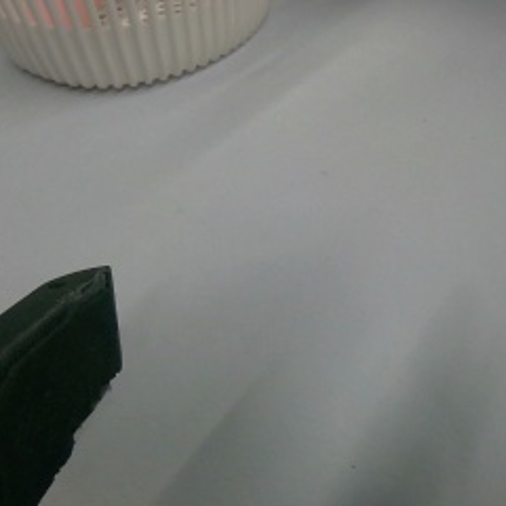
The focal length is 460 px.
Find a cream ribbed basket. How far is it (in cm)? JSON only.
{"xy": [87, 43], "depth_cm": 19.6}
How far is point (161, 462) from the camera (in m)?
0.121
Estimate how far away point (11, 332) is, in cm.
6.3
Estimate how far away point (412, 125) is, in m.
0.216
